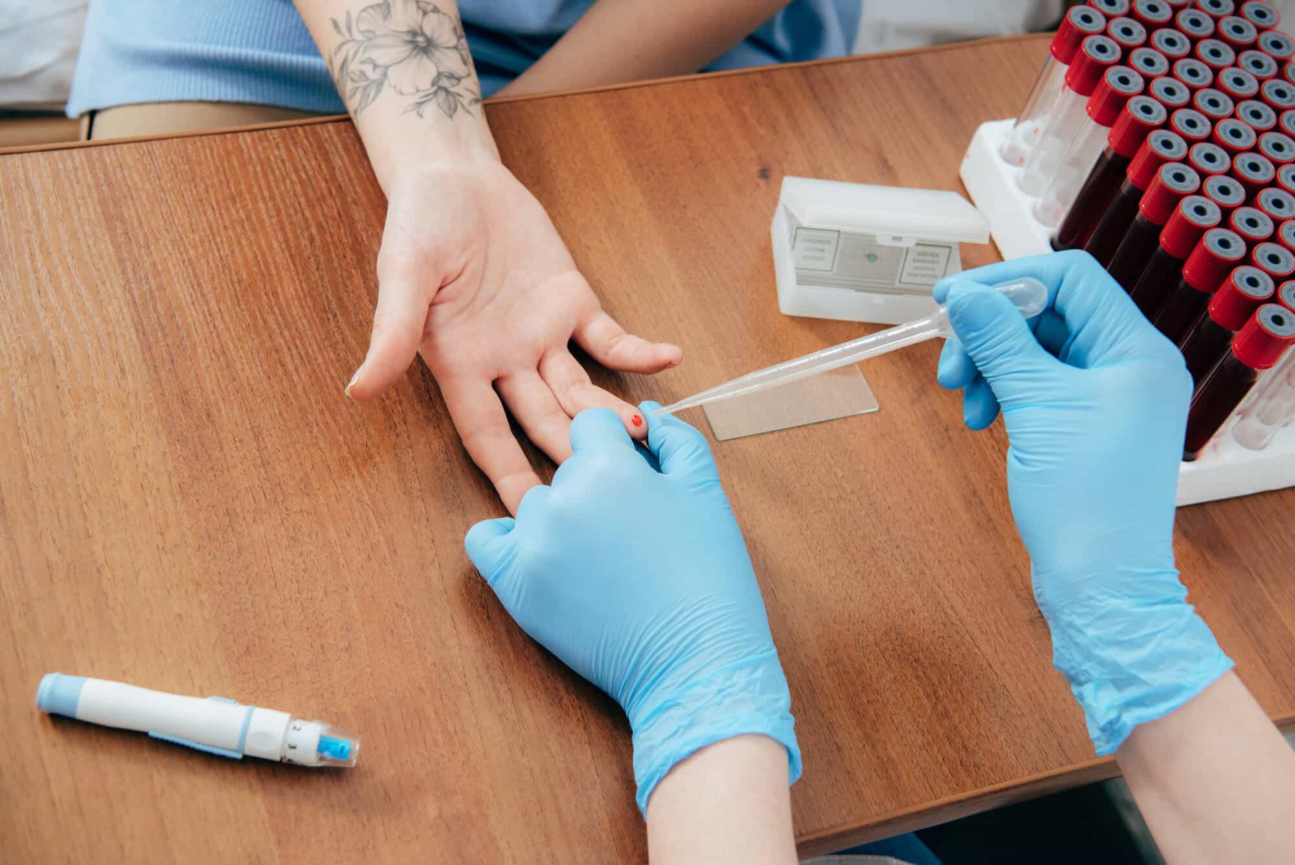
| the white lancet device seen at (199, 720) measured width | 1.5 cm |
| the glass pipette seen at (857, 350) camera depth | 50.3 cm |
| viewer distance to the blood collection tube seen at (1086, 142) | 52.4 cm |
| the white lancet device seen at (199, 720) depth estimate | 40.0 cm |
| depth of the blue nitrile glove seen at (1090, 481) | 44.2 cm |
